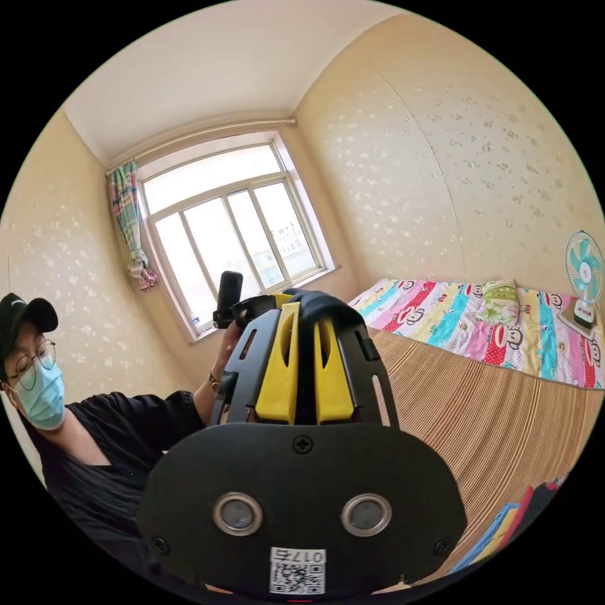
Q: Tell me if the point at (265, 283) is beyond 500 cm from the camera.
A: no
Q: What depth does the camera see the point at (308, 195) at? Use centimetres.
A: About 182.5 cm from the camera.
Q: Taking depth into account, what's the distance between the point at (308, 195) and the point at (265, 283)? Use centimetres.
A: ~115.3 cm
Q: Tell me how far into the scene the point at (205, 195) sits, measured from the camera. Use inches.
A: It's about 61.4 in away.
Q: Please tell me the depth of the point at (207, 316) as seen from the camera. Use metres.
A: Approximately 1.778 m.
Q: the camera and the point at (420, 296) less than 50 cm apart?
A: no
